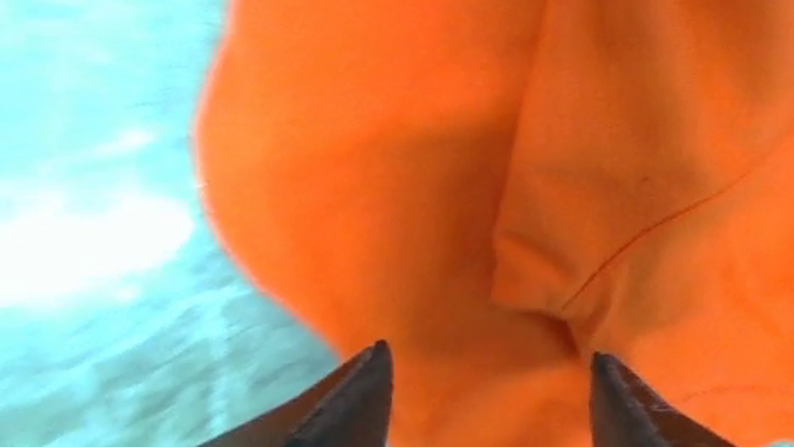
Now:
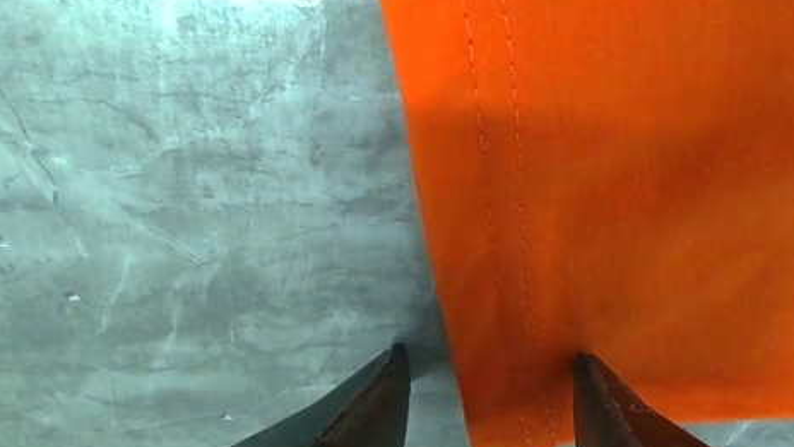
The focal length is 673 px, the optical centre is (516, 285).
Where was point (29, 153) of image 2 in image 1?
out of view
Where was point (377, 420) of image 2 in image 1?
on the gripper
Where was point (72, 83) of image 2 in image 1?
out of view
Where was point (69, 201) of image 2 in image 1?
out of view
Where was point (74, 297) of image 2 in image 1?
out of view
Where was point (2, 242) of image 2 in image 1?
out of view
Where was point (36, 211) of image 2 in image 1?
out of view
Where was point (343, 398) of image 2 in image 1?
on the gripper
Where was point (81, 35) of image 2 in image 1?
out of view
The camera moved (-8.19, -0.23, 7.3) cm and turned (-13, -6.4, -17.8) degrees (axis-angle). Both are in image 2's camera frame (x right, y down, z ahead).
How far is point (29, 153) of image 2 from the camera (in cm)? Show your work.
In image 1: out of view, so can't triangulate
Depth ≈ 11.6 cm
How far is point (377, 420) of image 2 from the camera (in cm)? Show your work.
In image 1: it moves with the camera, so can't triangulate
Depth ≈ 11.6 cm
